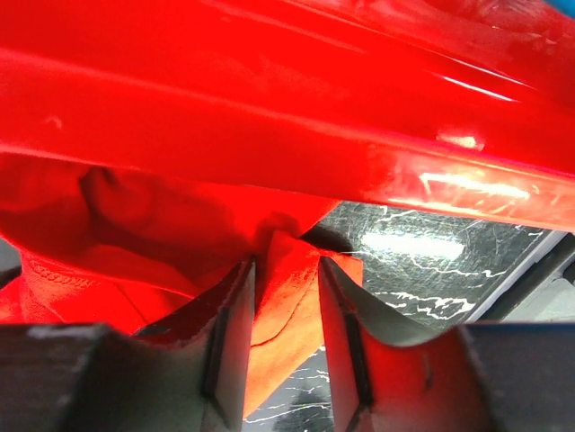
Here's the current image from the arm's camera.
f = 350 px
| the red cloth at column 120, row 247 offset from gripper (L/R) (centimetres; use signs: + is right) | -6.8 |
